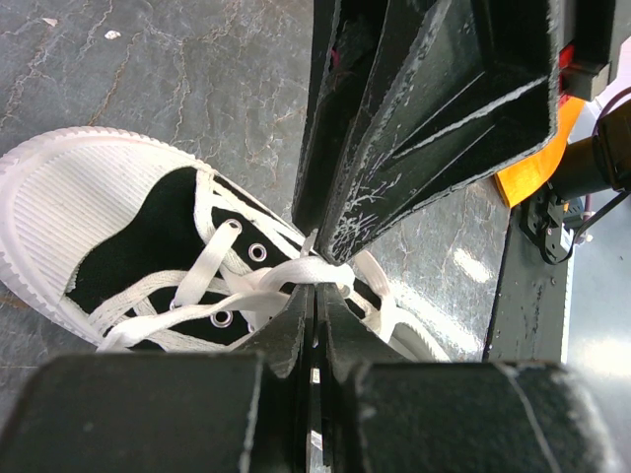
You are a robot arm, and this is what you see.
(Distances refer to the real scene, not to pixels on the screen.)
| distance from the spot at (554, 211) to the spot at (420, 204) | 396 millimetres |
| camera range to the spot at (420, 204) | 124 millimetres |
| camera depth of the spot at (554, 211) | 441 millimetres |
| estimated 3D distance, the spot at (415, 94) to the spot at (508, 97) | 28 millimetres |
